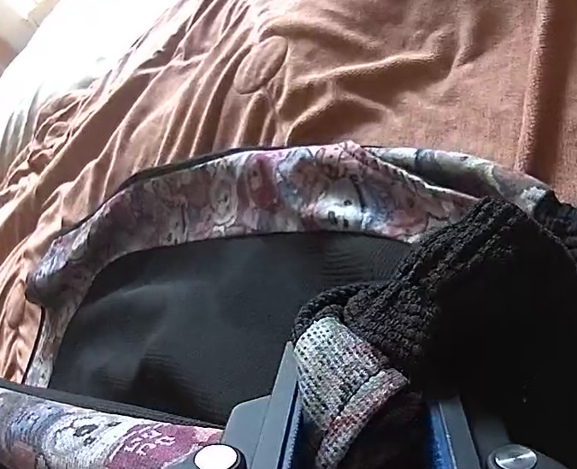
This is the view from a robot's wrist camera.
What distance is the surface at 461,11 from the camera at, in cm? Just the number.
30.3
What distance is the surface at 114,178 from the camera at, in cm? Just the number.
50.9
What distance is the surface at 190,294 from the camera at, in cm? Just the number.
28.1
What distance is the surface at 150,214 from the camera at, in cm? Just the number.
35.1
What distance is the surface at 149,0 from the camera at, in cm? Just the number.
100.1
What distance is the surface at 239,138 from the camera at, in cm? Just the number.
39.2
